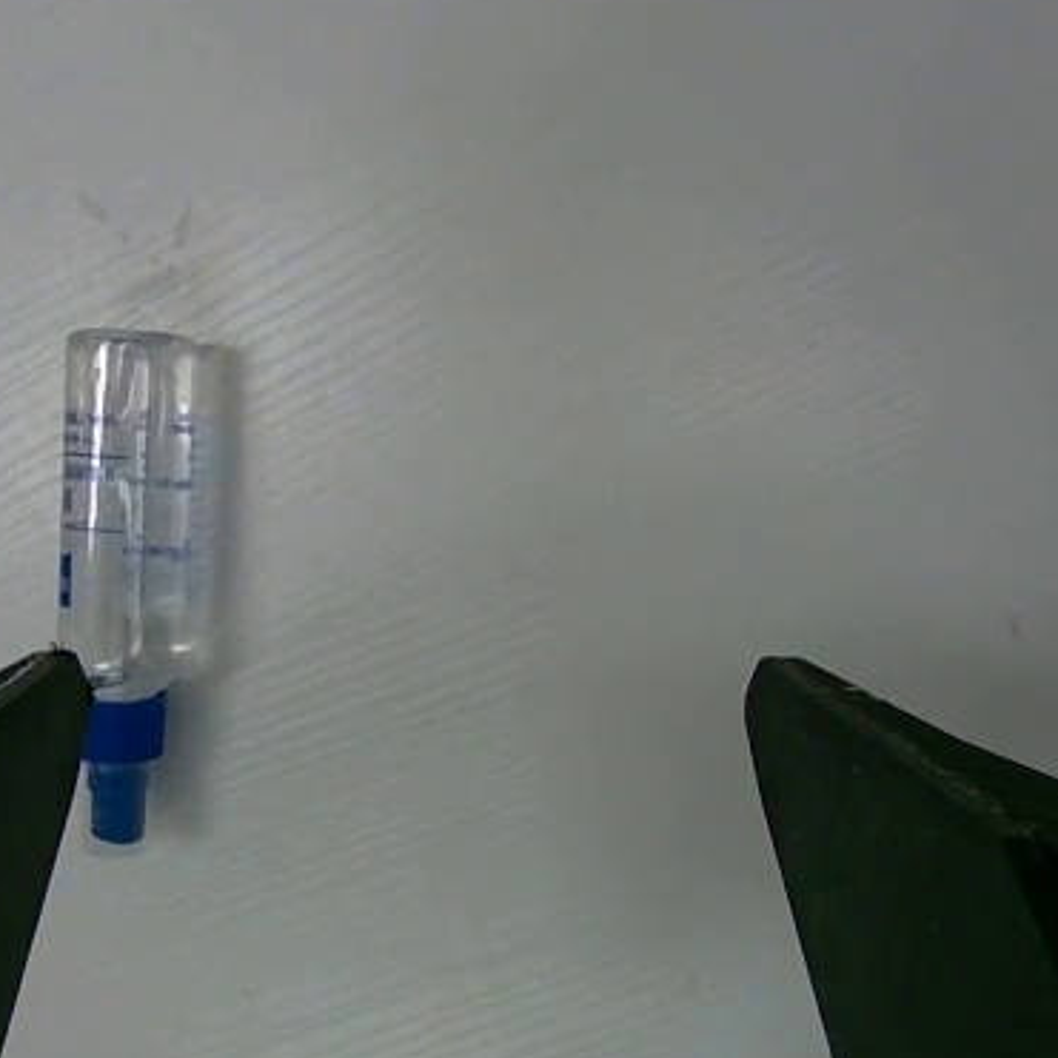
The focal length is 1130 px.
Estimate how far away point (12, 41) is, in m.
0.30
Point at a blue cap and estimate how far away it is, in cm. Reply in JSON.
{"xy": [124, 740], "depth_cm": 27.6}
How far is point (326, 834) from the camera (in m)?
0.29
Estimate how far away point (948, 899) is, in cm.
9.1
